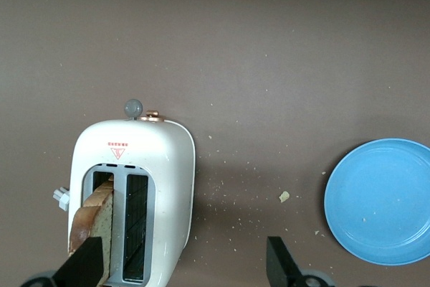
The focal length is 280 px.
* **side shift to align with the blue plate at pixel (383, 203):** 30.0 centimeters to the right.
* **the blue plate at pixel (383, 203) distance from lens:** 44.4 centimeters.
